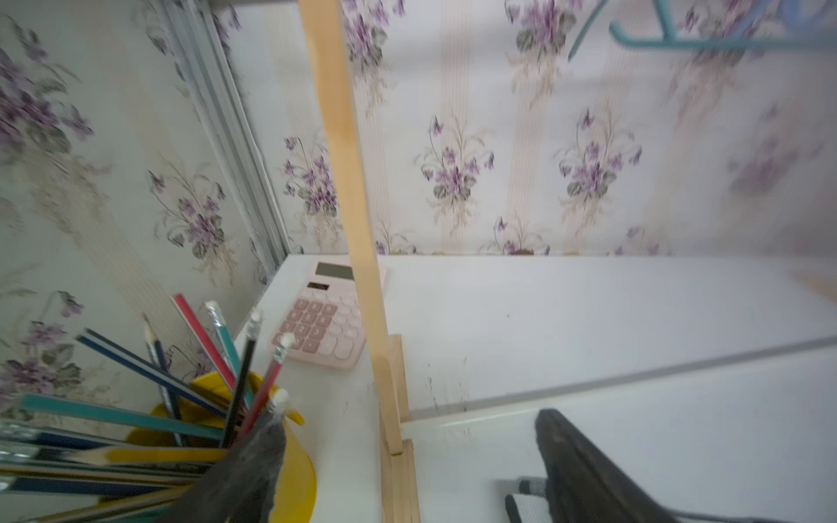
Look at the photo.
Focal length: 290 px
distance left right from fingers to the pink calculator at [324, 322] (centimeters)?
It comes to 11.2 cm to the left.

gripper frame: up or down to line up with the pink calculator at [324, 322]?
Shift down.

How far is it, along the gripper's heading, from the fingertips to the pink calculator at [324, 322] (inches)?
About 9.1 in along the axis.

